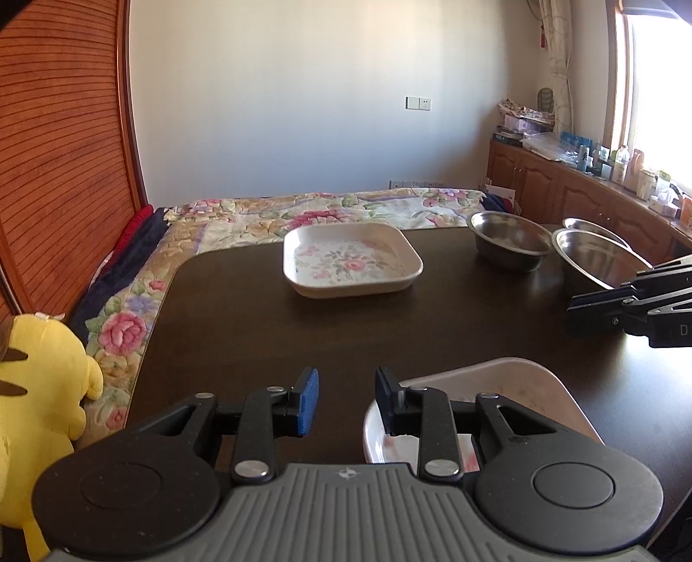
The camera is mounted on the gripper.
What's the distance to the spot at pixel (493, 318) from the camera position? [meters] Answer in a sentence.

The depth of the spot at pixel (493, 318) is 0.293 meters.

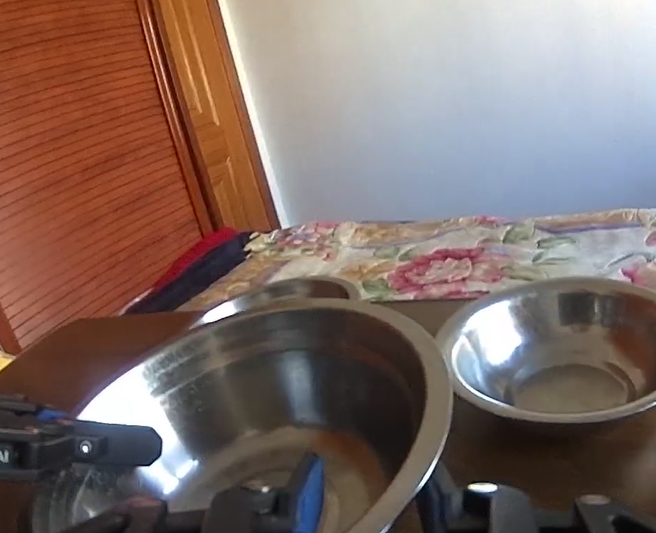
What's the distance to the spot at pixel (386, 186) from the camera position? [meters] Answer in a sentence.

The depth of the spot at pixel (386, 186) is 2.246 meters.

